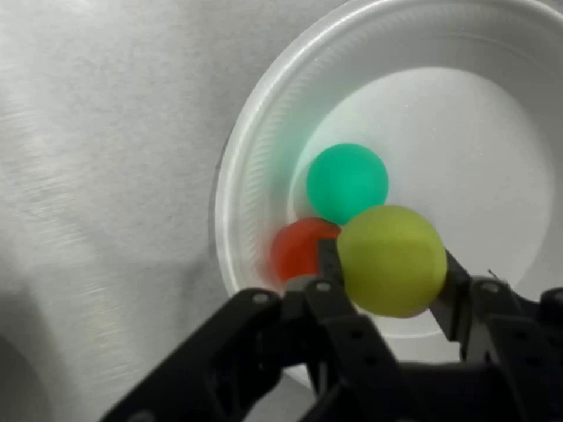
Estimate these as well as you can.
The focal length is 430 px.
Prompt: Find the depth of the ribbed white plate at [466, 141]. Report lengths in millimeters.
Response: Approximately 231 mm.

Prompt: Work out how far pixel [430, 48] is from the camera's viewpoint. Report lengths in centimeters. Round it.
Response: About 21 cm from the camera.

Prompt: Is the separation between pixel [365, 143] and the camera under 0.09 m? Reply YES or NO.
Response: NO

